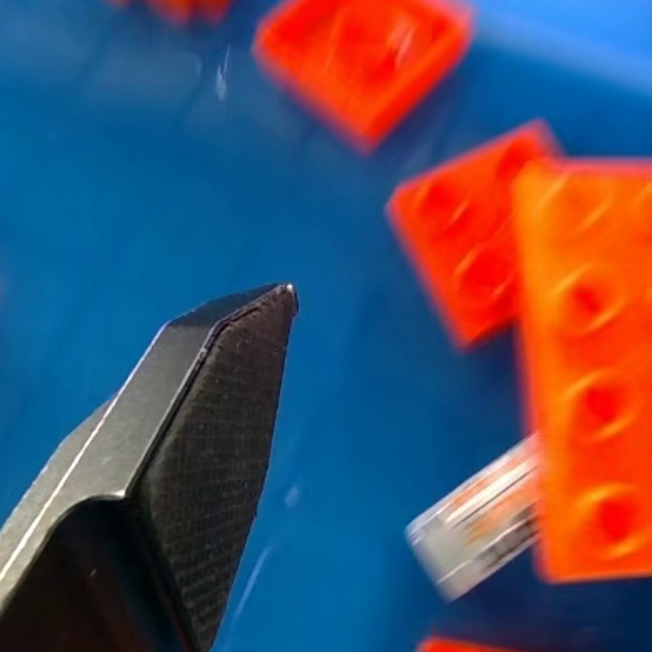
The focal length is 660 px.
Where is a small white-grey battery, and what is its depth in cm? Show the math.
Location: (474, 532)
Edges: (464, 484), (515, 556)
Size in pixels = sqrt((515 - 464)^2 + (556 - 484)^2) = 88 px
True size ≈ 1.5 cm
Depth = focal length * true size / size in pixels = 660 * 1.5 / 88 = 11.2 cm
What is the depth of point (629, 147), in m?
0.15
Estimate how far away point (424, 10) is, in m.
0.15
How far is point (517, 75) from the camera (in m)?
0.16
